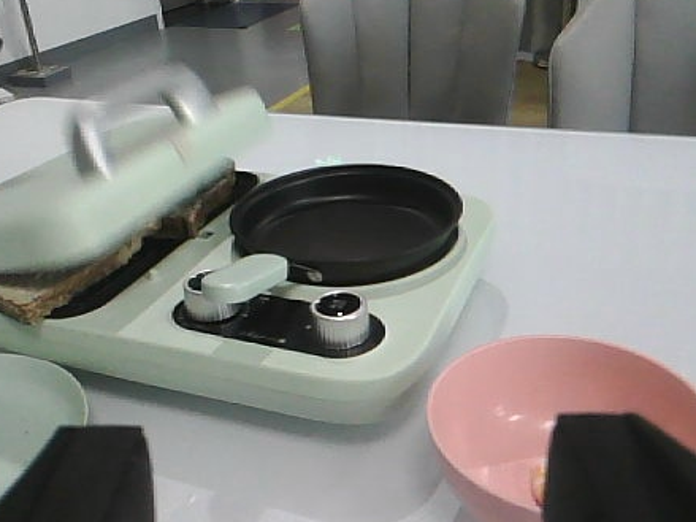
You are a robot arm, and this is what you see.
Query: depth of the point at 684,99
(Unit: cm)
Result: 124.8 centimetres
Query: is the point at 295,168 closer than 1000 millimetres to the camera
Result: yep
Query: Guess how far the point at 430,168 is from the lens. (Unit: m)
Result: 0.812 metres
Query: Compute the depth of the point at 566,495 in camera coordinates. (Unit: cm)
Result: 10.1 centimetres
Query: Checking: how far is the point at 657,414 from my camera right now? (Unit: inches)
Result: 15.7 inches
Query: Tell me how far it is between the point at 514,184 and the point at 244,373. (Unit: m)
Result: 0.422 metres
